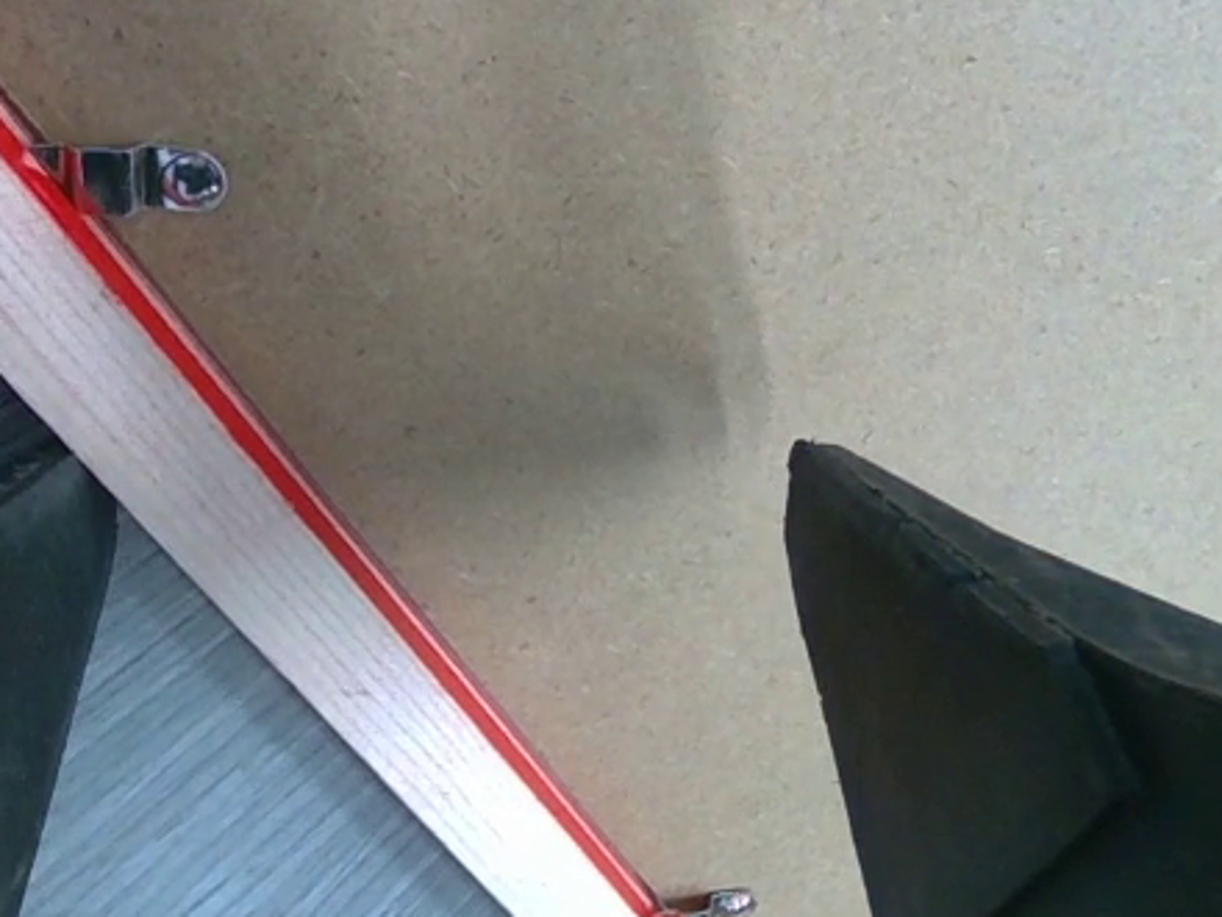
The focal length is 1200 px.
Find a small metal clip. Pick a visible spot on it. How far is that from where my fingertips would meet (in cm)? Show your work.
Where the fingertips would meet: pixel (443, 460), depth ≈ 14.9 cm
Small metal clip: pixel (148, 176), depth ≈ 13.9 cm
Ahead = object depth − fingertip depth = 13.9 − 14.9 = -1.0 cm
Right of the fingertips ≈ -3.4 cm
Down from the fingertips ≈ -3.4 cm
Straight-line distance = √(ahead² + right² + down²) = √((-1.0)² + (-3.4)² + (-3.4)²) = 4.9 cm
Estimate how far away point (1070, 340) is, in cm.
19.7
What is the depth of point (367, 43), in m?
0.145
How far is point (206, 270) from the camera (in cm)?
14.8
